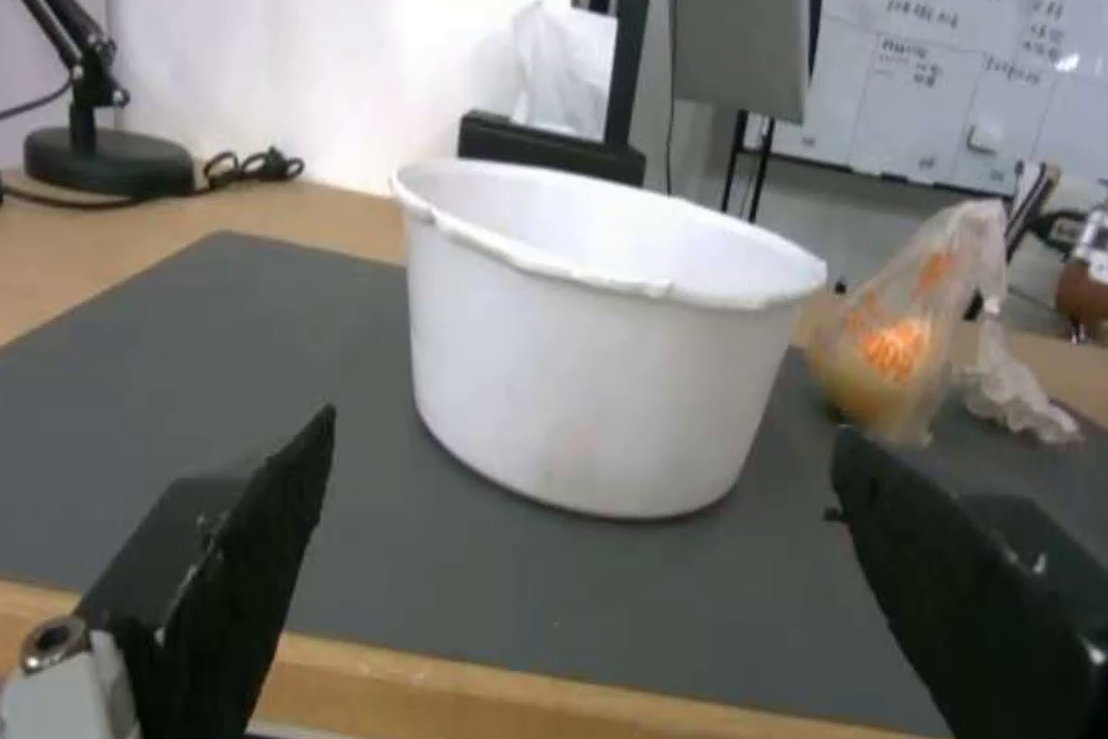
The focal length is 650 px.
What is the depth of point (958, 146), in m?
2.701
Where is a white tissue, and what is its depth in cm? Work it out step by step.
Position in the image: (564, 46)
Edge pixels: (518, 63), (609, 76)
Size in the image = √((609 − 518)² + (76 − 63)²) = 92 px
Real size ≈ 10.1 cm
Depth = focal length × real size ÷ size in the image = 650 × 10.1 ÷ 92 = 71.4 cm
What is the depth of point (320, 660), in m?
0.218
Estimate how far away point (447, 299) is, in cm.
29.7
